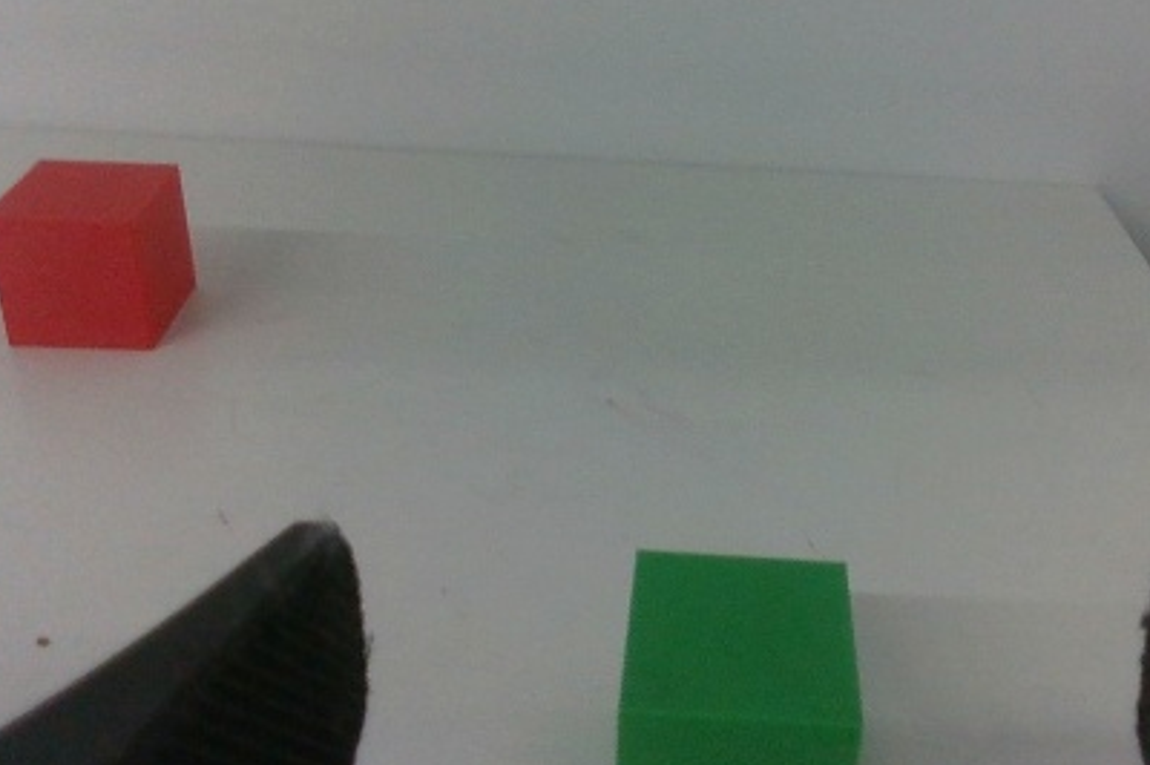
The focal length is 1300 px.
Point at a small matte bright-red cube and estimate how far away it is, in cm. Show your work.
Pixel: (90, 222)
Endpoints: (89, 162), (89, 346)
Apparent size = 346 - 162 = 184 px
Real size ≈ 6.7 cm
Depth = focal length × real size / apparent size = 1300 × 6.7 / 184 = 47.3 cm
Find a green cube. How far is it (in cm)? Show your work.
Pixel: (740, 665)
Endpoints: (625, 665), (855, 665)
Apparent size = 855 - 625 = 230 px
Real size ≈ 5.0 cm
Depth = focal length × real size / apparent size = 1300 × 5.0 / 230 = 28.3 cm
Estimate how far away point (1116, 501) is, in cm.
42.4
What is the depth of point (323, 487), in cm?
39.5
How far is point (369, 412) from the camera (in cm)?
43.0
